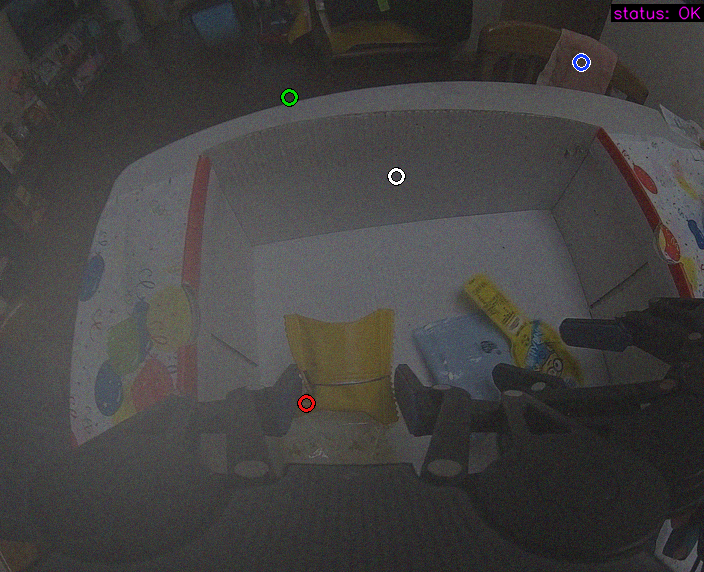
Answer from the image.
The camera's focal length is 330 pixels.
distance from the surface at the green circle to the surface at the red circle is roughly 1.739 metres
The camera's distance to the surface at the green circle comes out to 1.485 metres.
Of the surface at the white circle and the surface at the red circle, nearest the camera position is the surface at the red circle.
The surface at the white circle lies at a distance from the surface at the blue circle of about 0.675 metres.
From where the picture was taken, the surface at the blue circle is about 0.442 metres away.
